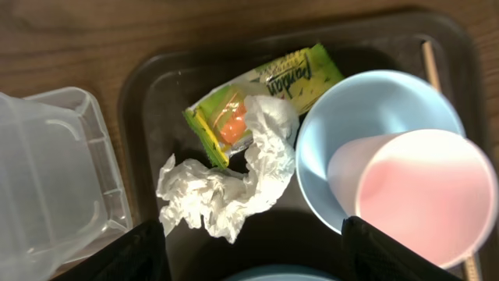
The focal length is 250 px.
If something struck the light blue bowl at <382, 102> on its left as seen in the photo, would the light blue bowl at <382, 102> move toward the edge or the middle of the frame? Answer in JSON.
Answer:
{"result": "the edge"}
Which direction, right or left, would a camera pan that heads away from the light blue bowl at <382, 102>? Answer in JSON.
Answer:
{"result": "left"}
